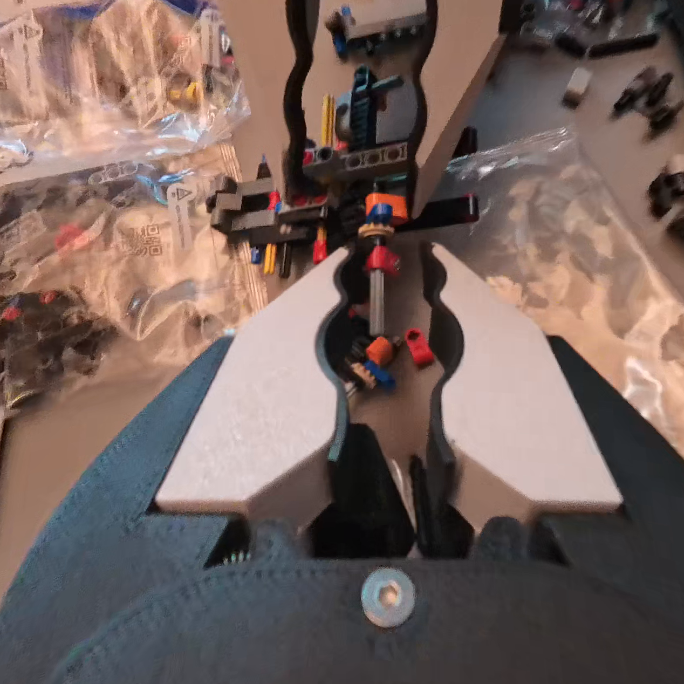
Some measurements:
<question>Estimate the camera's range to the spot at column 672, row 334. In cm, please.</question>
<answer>That's 13.8 centimeters.</answer>
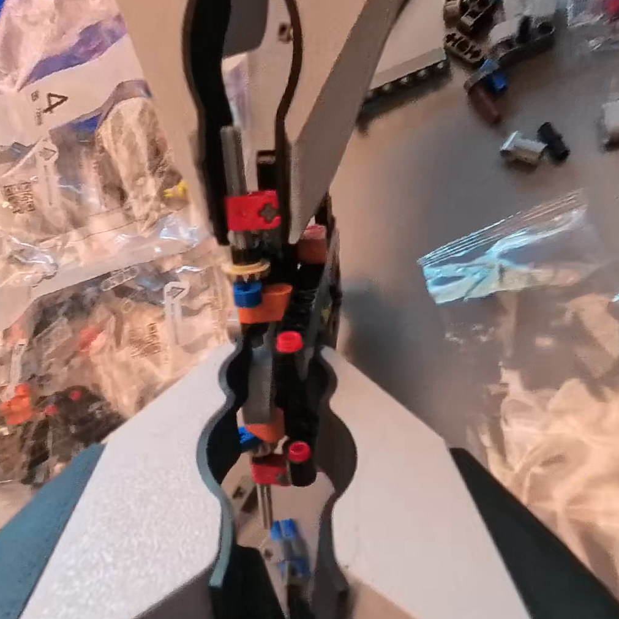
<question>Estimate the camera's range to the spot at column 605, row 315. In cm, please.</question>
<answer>That's 18.5 centimeters.</answer>
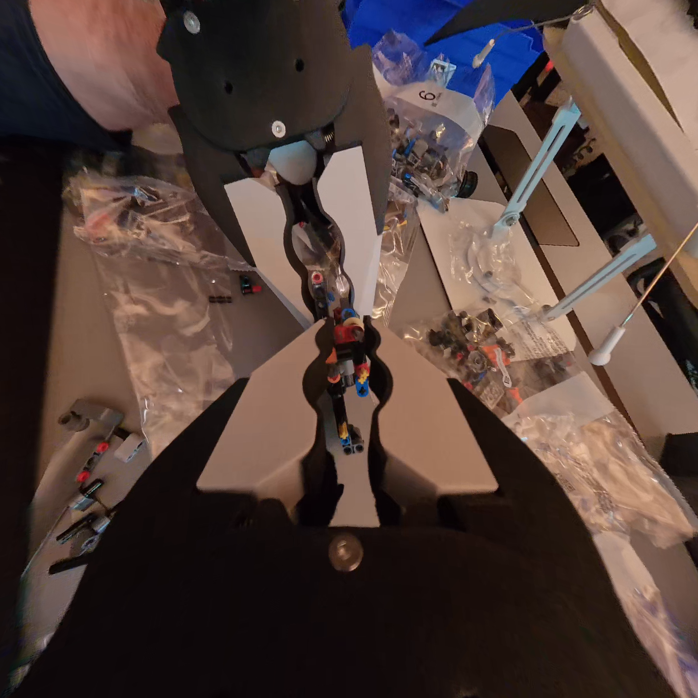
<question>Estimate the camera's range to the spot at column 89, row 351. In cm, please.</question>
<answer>That's 19.1 centimeters.</answer>
